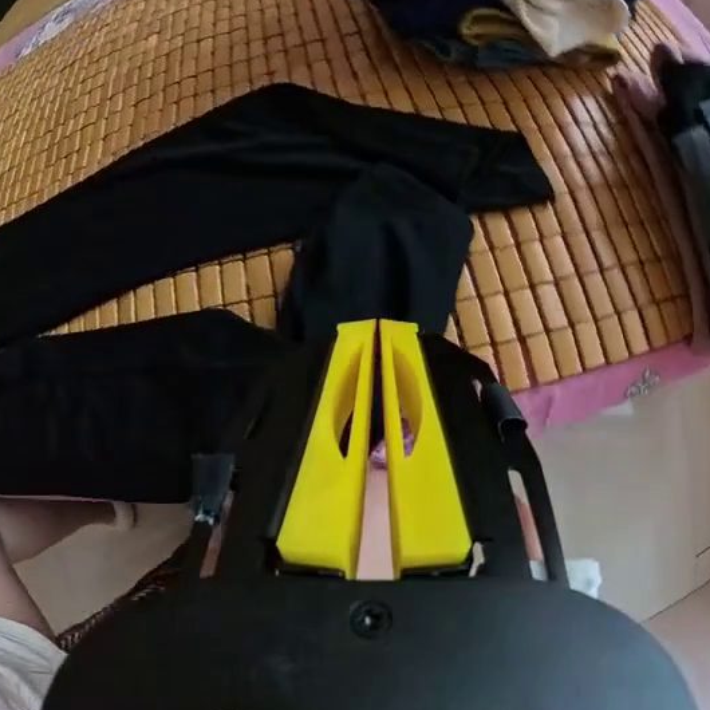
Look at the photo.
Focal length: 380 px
- What's the z-distance of the black pants located at 168,202 from the camera in cm? Round it.
- From the lens, the black pants located at 168,202 is about 36 cm away.
- Between the black pants located at 168,202 and point 665,185, how far is it in cm? Round it.
- The Euclidean distance from point 665,185 to the black pants located at 168,202 measures 55 cm.
- Check: the ribbed bamboo mat located at 168,44 nearer than 90 cm to camera? (Y/N)
- Y.
- Where along the depth axis is point 97,55, counting from the camera in cm? Round it.
- Relative to the camera, point 97,55 sits at a depth of 44 cm.
- What's the camera depth reading for point 135,51 in cm? Round it.
- In camera coordinates, point 135,51 has a depth of 43 cm.
